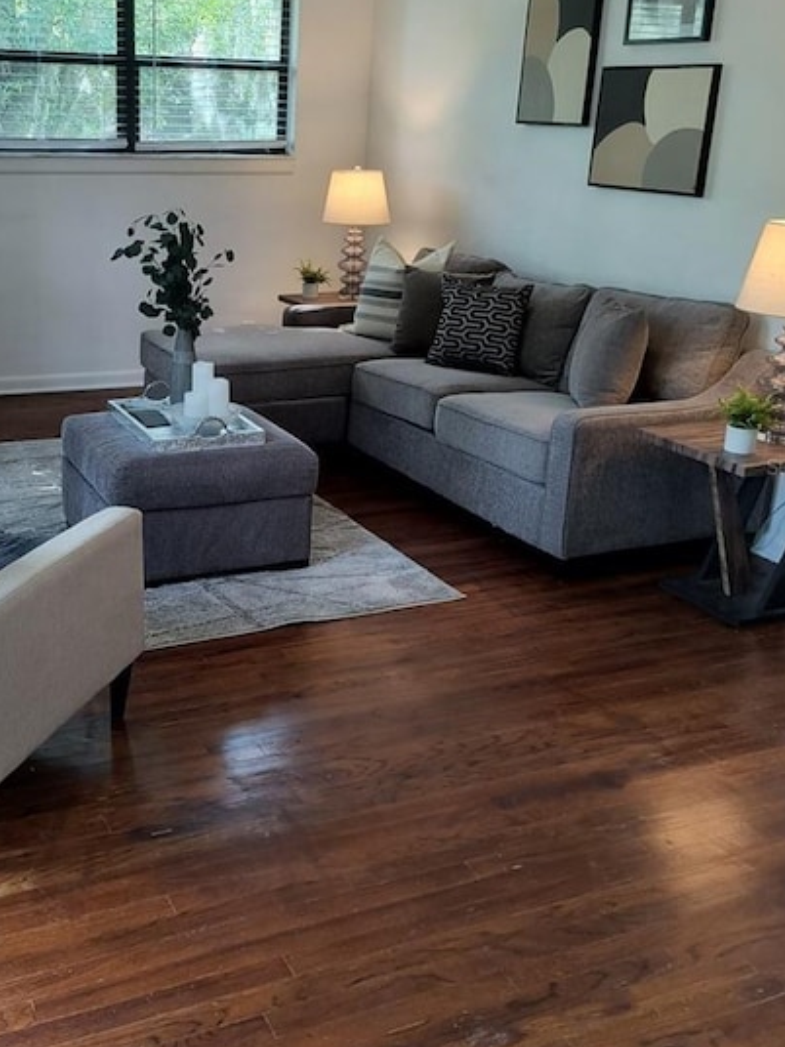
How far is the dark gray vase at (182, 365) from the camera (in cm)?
402.0
